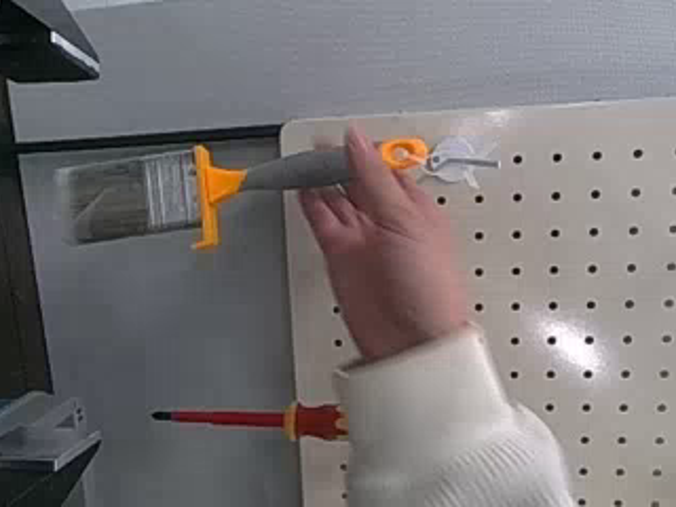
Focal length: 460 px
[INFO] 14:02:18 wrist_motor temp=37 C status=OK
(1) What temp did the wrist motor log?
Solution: The wrist motor logged 37 C.
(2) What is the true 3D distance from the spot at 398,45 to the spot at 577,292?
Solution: approx 24.4cm
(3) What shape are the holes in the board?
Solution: Small and round
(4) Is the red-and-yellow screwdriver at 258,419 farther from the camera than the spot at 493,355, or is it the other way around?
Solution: The spot at 493,355 is further away.
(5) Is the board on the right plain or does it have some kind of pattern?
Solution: It has a regular grid of small dark holes.
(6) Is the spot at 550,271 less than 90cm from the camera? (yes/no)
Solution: Yes.
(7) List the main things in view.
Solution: Paintbrush, screwdriver, hand in a white sleeve, pegboard, metal hook
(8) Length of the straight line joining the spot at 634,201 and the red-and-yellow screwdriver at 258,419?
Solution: Somewhere around 32.2cm.
